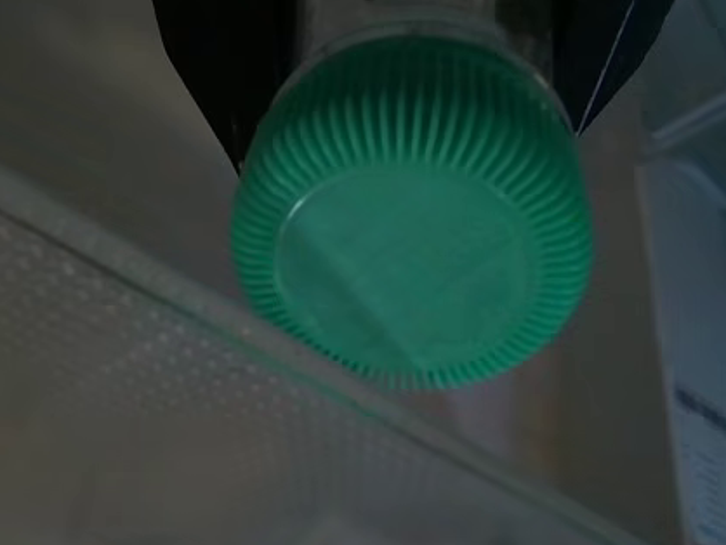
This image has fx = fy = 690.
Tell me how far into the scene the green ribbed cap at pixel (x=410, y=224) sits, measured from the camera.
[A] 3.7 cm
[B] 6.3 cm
[B] 6.3 cm
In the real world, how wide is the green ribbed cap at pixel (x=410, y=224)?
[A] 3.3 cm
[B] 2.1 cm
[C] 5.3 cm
[A] 3.3 cm
